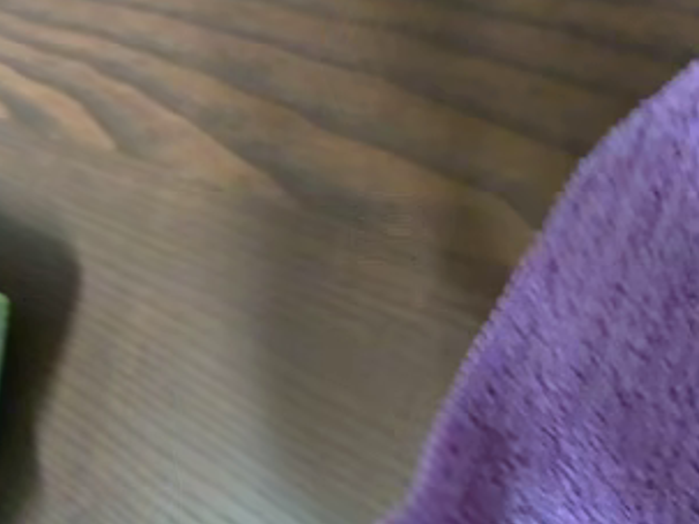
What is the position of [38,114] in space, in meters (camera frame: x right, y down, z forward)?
(-0.108, -0.051, 0.258)

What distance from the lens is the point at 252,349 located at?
193 mm

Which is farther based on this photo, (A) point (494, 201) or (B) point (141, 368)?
(B) point (141, 368)

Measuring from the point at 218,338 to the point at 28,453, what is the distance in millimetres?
81

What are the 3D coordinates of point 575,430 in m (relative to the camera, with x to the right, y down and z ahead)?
(0.036, 0.027, 0.119)

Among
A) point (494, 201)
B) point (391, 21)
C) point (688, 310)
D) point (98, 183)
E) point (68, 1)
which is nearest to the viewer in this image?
point (688, 310)

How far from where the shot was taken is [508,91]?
17.3cm

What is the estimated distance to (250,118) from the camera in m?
0.209

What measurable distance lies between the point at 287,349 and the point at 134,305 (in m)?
0.056

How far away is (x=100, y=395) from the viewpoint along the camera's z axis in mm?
216

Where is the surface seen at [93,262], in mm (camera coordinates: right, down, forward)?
(-80, 0, 229)

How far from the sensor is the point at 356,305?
181mm

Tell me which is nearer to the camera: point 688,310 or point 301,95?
point 688,310

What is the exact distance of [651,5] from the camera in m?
0.161

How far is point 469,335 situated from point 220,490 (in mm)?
77

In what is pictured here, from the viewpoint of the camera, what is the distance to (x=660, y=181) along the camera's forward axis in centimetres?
12.3

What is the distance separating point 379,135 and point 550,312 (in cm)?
7.7

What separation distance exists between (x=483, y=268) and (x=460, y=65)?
0.163 feet

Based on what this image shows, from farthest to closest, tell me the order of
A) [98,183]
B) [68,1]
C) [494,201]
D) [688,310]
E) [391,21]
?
[68,1] > [98,183] > [391,21] > [494,201] > [688,310]

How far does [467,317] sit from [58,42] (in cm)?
18.1

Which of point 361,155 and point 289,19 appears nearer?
point 361,155

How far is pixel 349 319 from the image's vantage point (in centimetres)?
18.1

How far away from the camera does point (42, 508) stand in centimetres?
21.9
